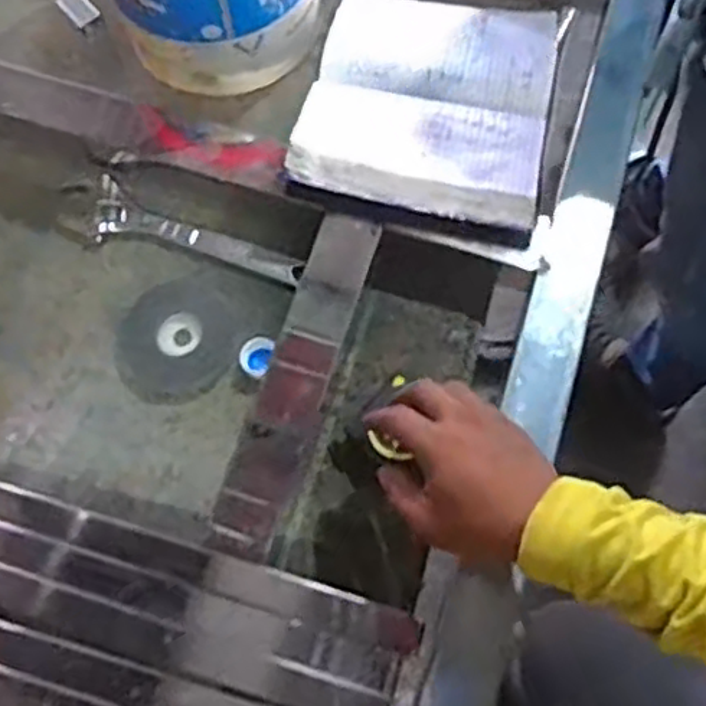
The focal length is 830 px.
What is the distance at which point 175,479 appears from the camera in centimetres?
68.3

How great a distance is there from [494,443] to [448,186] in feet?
0.813

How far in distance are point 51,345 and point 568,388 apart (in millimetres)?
437

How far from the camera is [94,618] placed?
58.8 cm

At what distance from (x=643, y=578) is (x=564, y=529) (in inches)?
1.99

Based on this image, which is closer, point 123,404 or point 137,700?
point 137,700

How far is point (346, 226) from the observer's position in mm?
693

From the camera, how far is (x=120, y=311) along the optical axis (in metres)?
0.727

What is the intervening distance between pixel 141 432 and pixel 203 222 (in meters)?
0.196

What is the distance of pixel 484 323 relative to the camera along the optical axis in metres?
0.726

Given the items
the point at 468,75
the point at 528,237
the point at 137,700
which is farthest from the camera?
the point at 468,75

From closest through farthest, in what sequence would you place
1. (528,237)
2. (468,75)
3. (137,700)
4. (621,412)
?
(137,700)
(528,237)
(468,75)
(621,412)

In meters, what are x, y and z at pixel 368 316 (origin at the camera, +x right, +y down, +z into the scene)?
(0.013, -0.033, 0.718)

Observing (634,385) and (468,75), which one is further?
(634,385)

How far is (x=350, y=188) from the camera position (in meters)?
0.677

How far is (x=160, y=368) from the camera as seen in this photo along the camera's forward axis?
0.710 metres

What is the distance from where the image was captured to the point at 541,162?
70.0 cm

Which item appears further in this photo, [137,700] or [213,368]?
[213,368]

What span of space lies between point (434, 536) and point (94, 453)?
0.313 metres

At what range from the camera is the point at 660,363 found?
1.292 meters

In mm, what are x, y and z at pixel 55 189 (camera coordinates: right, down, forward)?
(-275, -152, 759)

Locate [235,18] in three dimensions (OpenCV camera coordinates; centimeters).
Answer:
(-10.0, -28.6, 69.0)

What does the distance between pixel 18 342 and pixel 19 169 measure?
169 mm
